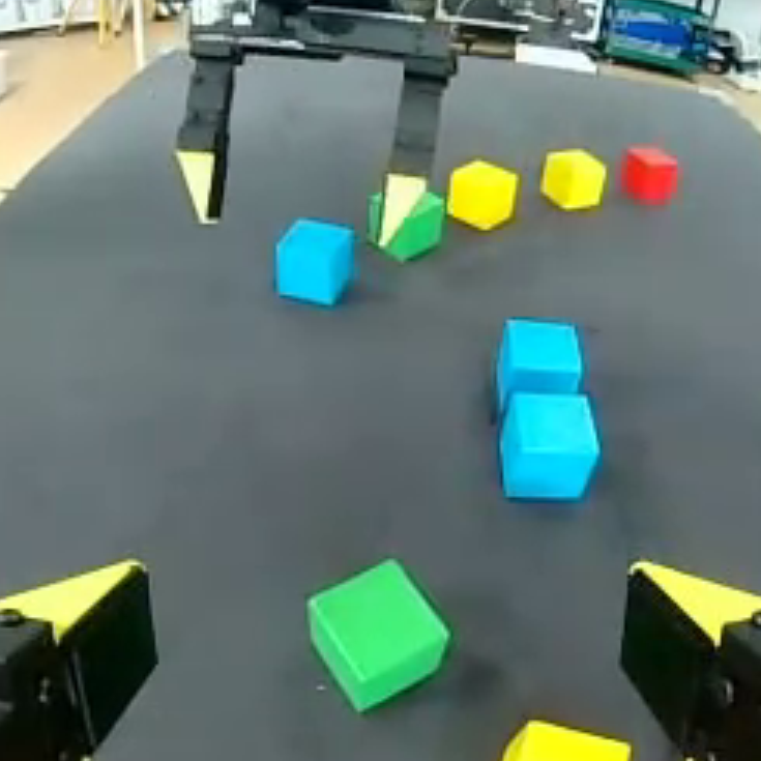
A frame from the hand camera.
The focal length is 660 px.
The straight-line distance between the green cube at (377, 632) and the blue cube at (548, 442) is 0.10 m.
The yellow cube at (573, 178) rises 0.03 m from the table.
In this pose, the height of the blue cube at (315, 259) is 0.03 m.
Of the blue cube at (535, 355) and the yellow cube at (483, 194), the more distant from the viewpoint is the yellow cube.
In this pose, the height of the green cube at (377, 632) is 0.03 m.
